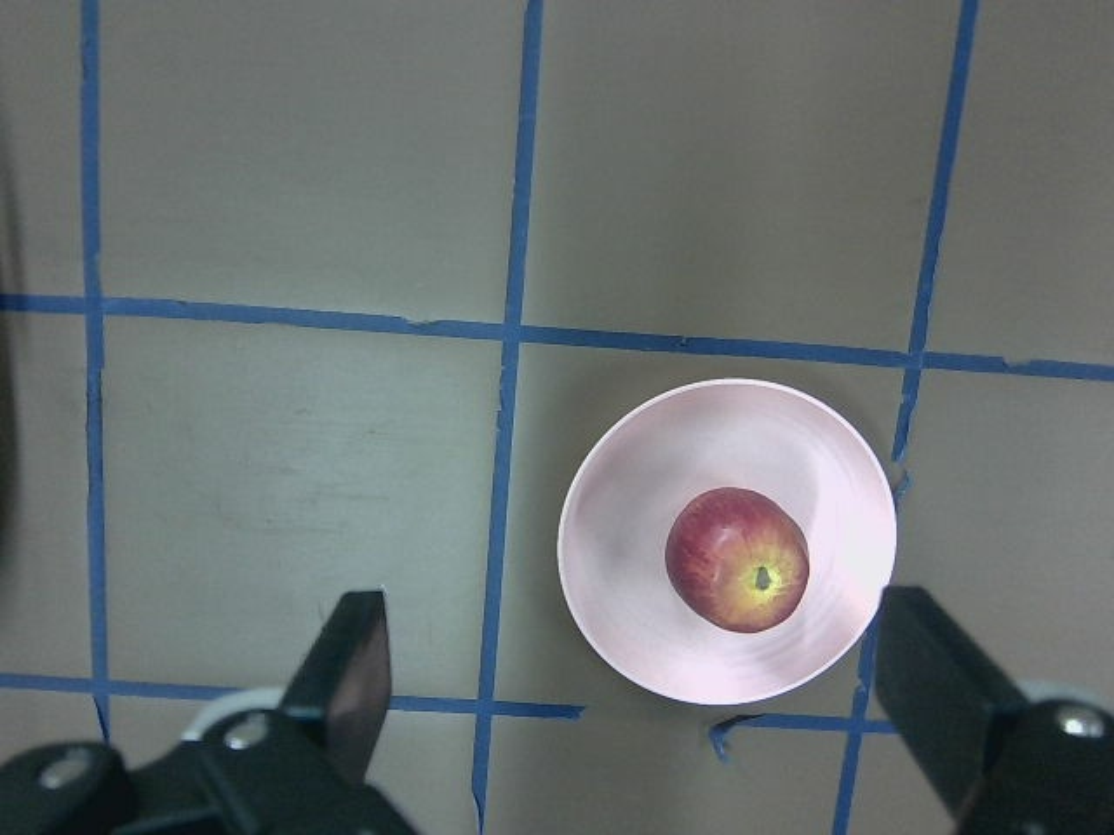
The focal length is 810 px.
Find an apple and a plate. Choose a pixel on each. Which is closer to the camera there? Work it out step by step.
Apple: at (735, 561), depth ≈ 42.1 cm
Plate: at (610, 557), depth ≈ 49.0 cm
Depths: 42.1 < 49.0
Closer: apple
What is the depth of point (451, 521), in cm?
49.1
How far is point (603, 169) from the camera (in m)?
0.46
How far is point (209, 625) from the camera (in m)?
0.50
